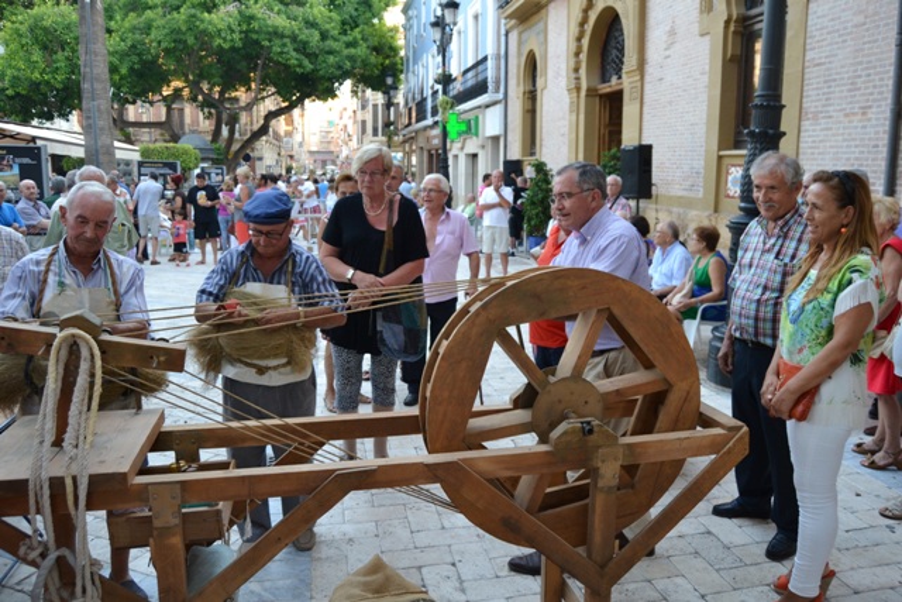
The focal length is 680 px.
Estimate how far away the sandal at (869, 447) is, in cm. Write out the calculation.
Endpoints: (851, 448), (883, 445)
True span ~ 19.1 cm
Span in the image = sqrt((883 - 851)**2 + (448 - 445)**2) = 32 px
Depth = focal length * true span / span in the image = 680 * 19.1 / 32 = 405.9 cm
